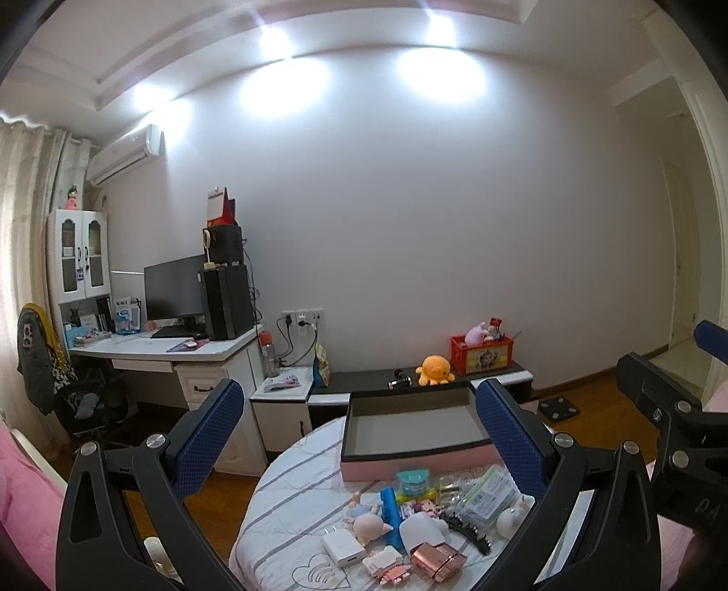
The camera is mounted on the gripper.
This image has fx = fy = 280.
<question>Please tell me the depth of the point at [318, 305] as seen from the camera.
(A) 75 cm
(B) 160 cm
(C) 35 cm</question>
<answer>B</answer>
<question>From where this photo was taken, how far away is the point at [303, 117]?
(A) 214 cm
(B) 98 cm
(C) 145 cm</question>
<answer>C</answer>
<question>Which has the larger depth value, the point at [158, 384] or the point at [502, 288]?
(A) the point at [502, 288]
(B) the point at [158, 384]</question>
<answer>B</answer>
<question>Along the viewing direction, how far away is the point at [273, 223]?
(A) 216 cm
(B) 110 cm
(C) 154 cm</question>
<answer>C</answer>
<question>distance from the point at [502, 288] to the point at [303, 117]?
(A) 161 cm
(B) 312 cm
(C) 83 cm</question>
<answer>A</answer>
